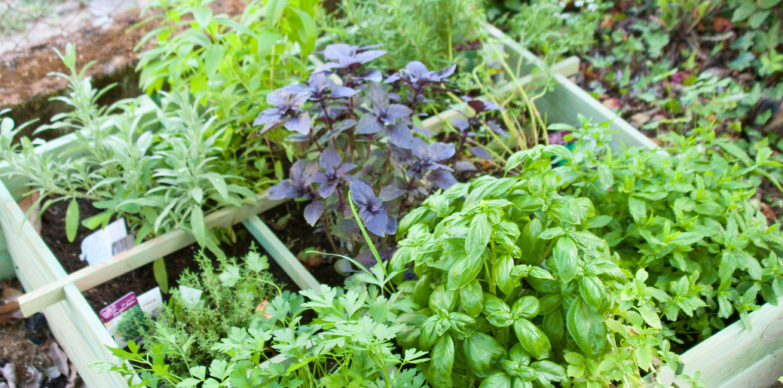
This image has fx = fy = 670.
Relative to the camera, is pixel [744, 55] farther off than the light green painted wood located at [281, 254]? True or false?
true
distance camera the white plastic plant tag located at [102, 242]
1106 mm
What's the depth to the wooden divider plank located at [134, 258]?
1052 mm
